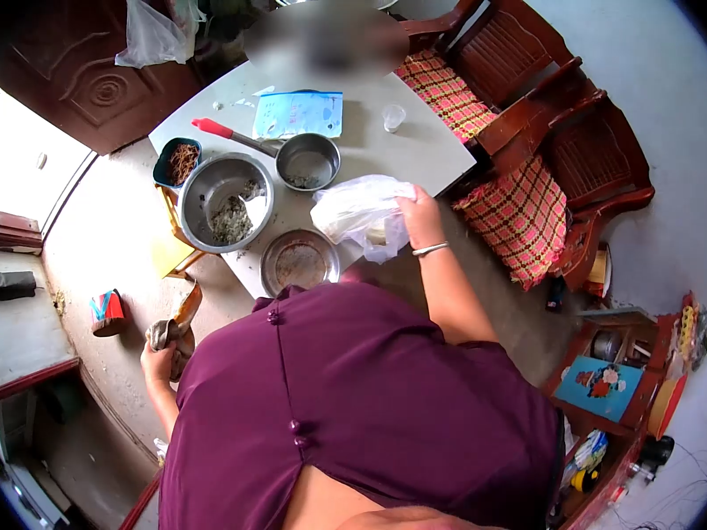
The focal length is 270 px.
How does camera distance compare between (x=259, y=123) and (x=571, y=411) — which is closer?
(x=259, y=123)

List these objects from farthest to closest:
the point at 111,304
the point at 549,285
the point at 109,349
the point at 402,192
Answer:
1. the point at 549,285
2. the point at 109,349
3. the point at 111,304
4. the point at 402,192

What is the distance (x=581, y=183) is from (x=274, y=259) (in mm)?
1656

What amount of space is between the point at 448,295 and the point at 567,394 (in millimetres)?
1673

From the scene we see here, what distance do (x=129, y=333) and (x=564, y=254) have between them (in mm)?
2397

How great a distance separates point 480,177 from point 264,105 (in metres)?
0.963

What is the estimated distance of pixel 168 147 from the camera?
24.06 inches

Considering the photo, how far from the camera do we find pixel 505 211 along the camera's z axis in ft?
3.789

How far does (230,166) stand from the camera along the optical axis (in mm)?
661

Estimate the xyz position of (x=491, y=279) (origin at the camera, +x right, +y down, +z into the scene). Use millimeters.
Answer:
(785, 76, 1413)

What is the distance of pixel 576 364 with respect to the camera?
143.5 centimetres

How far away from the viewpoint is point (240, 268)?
0.681 m

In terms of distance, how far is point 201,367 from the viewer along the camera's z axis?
0.230 m

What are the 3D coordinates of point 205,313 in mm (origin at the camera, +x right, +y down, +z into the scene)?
(-776, 247, 1257)

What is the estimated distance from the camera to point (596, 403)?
948 mm

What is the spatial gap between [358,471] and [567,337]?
2.128 metres

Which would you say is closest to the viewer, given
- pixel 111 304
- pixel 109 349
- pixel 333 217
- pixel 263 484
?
pixel 263 484

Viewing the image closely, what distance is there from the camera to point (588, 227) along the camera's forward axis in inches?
41.86

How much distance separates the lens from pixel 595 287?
4.295 feet

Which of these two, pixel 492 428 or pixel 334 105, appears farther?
pixel 334 105

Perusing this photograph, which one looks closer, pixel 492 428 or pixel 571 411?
pixel 492 428

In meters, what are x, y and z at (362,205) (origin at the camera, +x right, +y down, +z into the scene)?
(0.017, -0.113, 0.513)

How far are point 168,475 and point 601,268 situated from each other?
2205 millimetres
